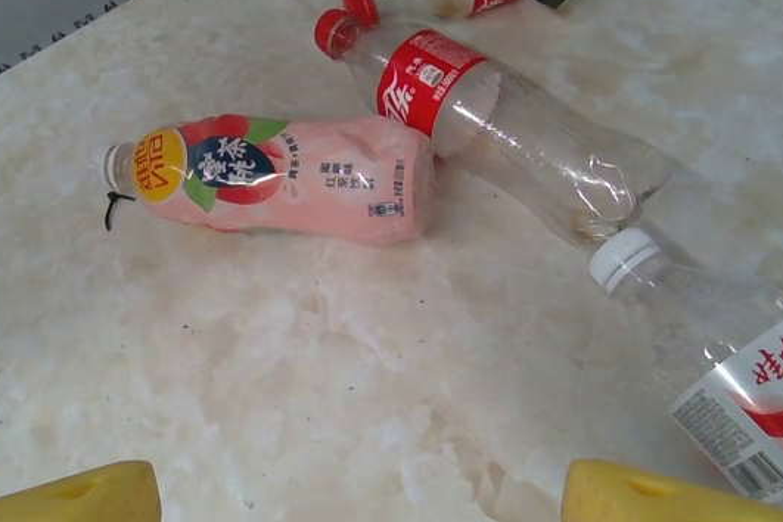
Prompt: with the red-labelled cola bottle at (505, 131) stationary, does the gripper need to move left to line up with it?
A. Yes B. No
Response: B.

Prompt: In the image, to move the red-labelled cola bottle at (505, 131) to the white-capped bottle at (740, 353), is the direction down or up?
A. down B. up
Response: A.

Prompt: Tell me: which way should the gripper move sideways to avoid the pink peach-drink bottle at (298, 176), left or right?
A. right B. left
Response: A.

